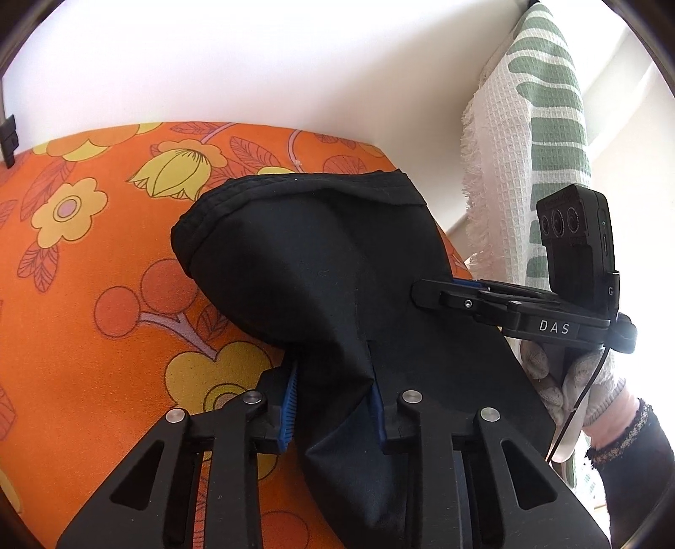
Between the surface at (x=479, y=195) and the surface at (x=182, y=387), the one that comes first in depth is the surface at (x=182, y=387).
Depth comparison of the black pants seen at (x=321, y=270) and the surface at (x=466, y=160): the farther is the surface at (x=466, y=160).
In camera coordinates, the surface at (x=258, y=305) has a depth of 95 millimeters.
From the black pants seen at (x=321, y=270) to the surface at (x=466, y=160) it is 296 millimeters.
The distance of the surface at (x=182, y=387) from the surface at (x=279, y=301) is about 67 millimeters.
